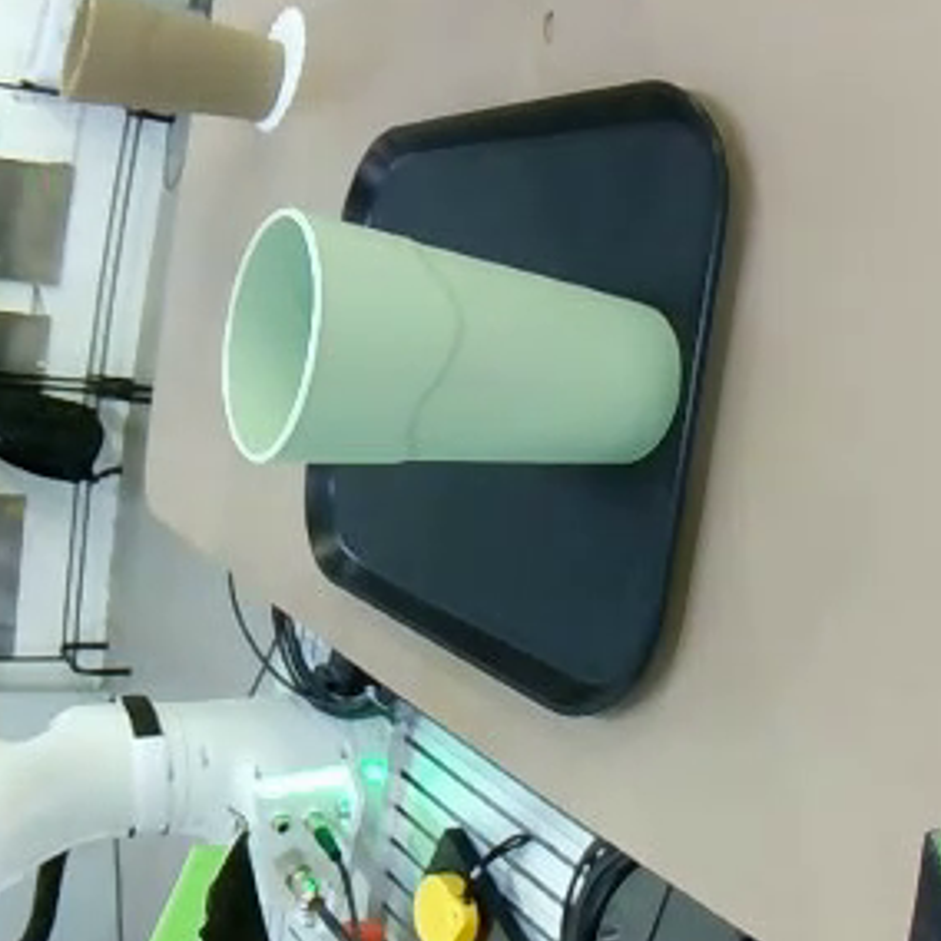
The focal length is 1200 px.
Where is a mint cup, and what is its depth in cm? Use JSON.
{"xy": [455, 382], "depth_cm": 40.0}
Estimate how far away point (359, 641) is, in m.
0.682
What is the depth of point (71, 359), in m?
4.054
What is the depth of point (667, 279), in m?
0.474
